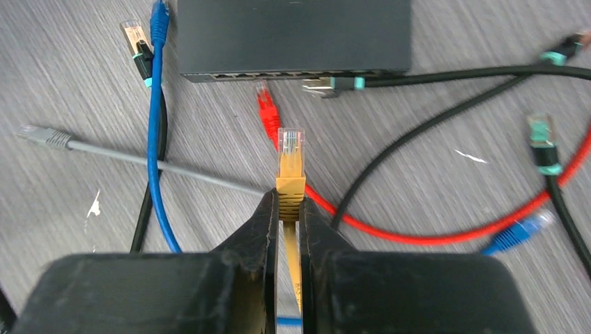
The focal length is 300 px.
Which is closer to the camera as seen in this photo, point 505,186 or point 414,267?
point 414,267

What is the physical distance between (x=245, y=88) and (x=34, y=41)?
16.9cm

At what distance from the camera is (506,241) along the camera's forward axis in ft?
0.721

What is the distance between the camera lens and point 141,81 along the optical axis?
0.231 meters

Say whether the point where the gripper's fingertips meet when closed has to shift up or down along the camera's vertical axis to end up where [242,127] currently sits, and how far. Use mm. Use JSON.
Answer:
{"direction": "up", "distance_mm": 48}

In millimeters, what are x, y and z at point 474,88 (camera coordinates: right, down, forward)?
(133, -60, 225)

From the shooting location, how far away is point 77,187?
0.774 feet

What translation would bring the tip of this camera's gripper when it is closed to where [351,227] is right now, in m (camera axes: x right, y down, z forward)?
(0.045, 0.029, 0.081)

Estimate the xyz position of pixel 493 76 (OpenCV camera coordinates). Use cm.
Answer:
(14.1, -6.6, 21.5)

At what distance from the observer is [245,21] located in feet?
0.661

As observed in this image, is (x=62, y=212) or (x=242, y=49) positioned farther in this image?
(x=62, y=212)

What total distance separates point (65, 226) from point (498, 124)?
13.58 inches

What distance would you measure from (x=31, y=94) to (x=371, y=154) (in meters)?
0.269

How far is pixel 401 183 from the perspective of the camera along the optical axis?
8.99 inches

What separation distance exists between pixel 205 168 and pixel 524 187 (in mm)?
243

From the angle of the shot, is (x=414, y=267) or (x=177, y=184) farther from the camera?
(x=177, y=184)

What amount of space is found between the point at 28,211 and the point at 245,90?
7.82 inches

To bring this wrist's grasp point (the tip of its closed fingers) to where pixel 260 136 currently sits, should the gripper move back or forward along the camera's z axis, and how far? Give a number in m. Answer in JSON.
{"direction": "forward", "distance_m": 0.080}

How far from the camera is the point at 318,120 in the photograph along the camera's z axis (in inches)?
8.98

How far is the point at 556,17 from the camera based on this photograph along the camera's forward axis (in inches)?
8.68

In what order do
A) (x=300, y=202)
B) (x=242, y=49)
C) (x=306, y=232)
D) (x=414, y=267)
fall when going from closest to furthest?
1. (x=414, y=267)
2. (x=306, y=232)
3. (x=300, y=202)
4. (x=242, y=49)

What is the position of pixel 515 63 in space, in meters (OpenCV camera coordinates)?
(0.163, -0.078, 0.222)

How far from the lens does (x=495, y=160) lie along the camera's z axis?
226mm

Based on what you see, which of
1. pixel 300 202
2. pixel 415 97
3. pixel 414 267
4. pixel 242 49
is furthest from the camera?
pixel 415 97

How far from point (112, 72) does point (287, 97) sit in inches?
5.40

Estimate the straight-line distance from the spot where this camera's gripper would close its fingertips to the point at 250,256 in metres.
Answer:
0.074

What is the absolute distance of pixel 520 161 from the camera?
0.225 meters
